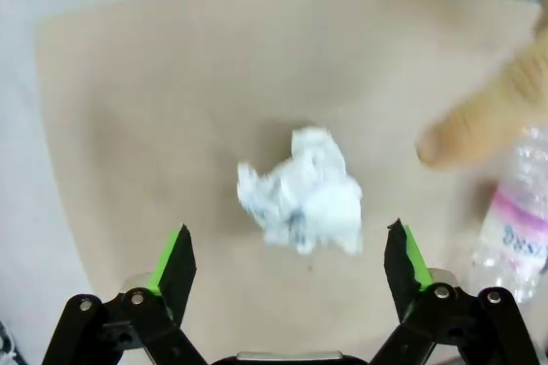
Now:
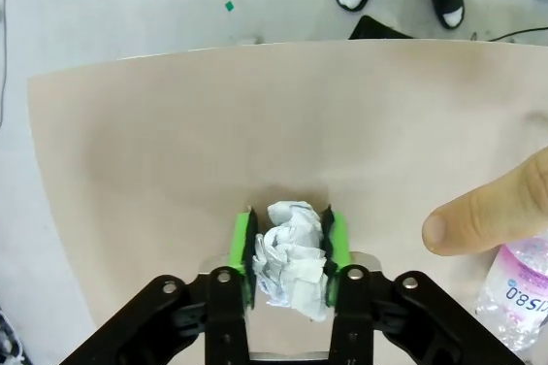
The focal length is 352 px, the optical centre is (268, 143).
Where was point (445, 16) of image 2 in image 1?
hidden
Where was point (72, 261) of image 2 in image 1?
[68, 212]
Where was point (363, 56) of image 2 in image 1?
[354, 1]
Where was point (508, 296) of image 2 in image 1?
[505, 242]
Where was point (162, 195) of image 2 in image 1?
[162, 135]
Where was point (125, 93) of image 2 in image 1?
[130, 34]
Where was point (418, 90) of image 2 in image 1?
[406, 34]
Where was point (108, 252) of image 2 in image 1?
[105, 199]
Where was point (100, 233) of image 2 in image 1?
[98, 178]
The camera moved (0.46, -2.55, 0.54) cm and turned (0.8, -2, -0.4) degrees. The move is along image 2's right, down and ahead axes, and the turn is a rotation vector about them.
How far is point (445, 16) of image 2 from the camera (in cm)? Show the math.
Same point in image 1: hidden, so can't triangulate
Depth ≈ 87.4 cm
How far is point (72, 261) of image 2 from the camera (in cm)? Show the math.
Same point in image 1: (68, 212)
Lens distortion: too large to triangulate
Depth ≈ 16.2 cm
